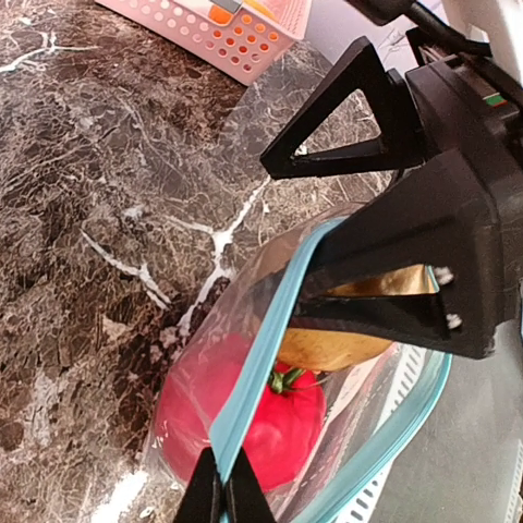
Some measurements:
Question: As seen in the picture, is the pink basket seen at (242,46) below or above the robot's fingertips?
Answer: above

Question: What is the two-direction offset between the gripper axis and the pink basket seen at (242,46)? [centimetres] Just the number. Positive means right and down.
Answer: [2.2, -14.8]

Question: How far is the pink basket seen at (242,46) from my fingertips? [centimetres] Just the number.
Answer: 34.6

